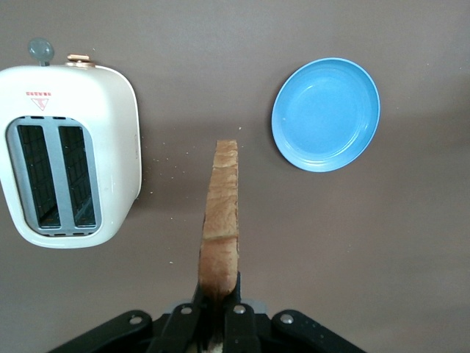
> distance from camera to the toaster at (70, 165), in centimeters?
33.8 centimeters.
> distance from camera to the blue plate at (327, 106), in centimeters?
51.0 centimeters.
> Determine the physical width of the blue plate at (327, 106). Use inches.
7.7 inches.
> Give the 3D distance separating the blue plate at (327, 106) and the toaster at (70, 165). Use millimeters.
416 millimeters.
